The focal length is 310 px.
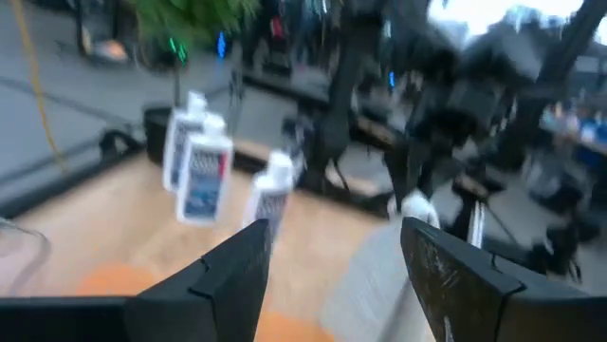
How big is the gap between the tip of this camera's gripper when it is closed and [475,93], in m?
0.261

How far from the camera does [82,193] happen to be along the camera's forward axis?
19.04 inches

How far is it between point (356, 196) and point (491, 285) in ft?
2.169

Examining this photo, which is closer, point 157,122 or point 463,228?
point 157,122

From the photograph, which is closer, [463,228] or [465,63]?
[465,63]

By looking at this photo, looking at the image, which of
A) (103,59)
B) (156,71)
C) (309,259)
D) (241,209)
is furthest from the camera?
(156,71)

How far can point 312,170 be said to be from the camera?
2.298ft

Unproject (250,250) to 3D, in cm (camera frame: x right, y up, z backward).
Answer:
(-1.5, -2.0, -8.1)

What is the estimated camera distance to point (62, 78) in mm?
3045

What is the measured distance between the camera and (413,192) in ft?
1.045

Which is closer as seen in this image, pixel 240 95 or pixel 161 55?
pixel 240 95

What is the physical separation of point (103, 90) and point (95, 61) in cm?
86.0

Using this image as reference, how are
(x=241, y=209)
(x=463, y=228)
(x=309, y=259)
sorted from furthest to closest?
(x=463, y=228)
(x=241, y=209)
(x=309, y=259)

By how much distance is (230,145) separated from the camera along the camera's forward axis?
1.493 ft

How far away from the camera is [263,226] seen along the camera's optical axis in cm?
9.7

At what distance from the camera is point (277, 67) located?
1115 millimetres

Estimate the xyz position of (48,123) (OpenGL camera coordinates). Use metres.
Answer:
(-1.924, 0.377, -2.275)

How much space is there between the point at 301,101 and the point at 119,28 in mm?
4024

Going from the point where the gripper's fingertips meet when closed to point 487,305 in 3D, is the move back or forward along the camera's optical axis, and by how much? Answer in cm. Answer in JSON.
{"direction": "back", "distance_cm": 4.6}

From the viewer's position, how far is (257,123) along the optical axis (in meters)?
3.605

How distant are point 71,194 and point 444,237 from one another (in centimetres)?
56.0

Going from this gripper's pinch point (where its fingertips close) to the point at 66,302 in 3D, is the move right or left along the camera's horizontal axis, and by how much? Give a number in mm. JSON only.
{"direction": "left", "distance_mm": 38}

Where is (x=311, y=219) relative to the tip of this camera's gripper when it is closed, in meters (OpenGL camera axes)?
(0.001, -0.071, -0.504)

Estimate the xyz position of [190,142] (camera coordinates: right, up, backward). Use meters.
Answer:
(-0.165, 0.045, -0.436)

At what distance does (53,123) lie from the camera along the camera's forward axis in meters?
2.306

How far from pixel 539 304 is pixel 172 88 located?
422.1 centimetres

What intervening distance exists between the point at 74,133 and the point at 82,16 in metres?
2.204
